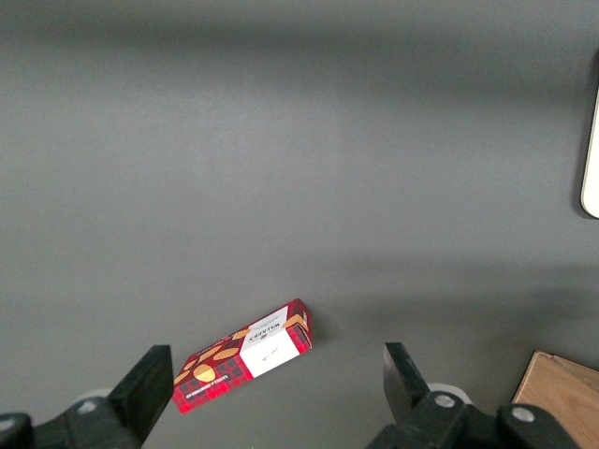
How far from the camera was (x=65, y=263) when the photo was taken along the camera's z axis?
56.4 cm

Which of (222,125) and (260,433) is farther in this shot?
(260,433)

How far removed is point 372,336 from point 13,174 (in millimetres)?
605

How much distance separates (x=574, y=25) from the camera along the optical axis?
0.50 metres

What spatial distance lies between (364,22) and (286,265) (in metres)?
0.36

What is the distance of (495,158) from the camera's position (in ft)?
1.75

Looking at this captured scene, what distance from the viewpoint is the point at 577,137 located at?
20.92 inches

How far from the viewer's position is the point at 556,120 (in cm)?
52.7

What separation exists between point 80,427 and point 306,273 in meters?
0.48

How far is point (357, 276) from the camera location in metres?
0.56

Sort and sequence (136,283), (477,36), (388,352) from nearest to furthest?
(388,352) → (477,36) → (136,283)

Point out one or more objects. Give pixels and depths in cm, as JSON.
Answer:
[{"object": "red tartan-patterned box", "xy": [241, 355], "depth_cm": 48.0}]

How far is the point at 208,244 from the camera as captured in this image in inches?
21.97

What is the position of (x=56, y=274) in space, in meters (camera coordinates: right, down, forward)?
(-0.386, 0.071, 0.567)

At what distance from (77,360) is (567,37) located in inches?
34.85

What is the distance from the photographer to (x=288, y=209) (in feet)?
1.80

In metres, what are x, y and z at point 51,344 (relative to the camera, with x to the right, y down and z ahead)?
(-0.407, 0.187, 0.585)

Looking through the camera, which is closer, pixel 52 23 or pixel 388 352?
pixel 388 352
